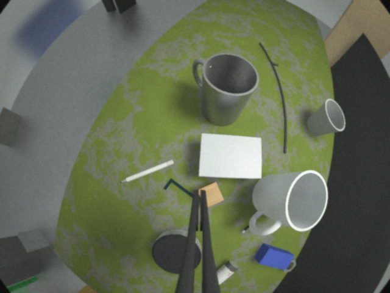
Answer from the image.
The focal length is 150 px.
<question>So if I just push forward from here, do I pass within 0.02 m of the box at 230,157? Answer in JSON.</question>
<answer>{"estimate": false}</answer>
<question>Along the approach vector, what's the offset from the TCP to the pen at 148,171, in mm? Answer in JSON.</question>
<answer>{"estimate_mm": 116}</answer>
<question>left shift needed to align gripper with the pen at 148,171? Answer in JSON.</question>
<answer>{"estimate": true}</answer>
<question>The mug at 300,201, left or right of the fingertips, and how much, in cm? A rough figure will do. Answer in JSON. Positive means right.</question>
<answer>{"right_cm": 17}</answer>
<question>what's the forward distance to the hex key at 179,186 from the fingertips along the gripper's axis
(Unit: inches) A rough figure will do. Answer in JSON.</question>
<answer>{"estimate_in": 4}</answer>
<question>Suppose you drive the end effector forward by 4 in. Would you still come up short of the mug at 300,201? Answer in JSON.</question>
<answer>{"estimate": false}</answer>
